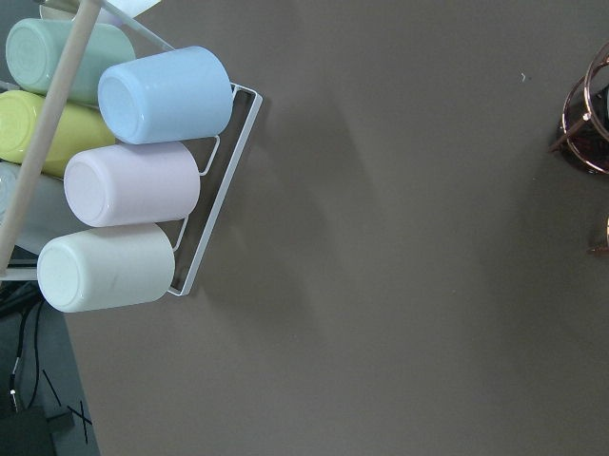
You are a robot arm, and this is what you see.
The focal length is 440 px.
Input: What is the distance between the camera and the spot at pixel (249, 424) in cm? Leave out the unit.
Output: 44.2
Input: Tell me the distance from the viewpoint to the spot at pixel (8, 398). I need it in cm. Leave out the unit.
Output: 143.9
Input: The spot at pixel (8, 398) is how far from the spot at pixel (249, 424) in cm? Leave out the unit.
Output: 140.1
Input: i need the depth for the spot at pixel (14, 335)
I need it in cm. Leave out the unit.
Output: 148.4
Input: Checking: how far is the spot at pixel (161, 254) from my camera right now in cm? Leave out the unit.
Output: 37.2
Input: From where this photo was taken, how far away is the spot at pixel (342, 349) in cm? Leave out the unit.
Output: 41.8
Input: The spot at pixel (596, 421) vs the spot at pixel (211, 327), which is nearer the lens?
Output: spot at pixel (596, 421)
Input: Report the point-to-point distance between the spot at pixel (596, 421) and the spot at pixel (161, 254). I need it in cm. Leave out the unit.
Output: 37.8
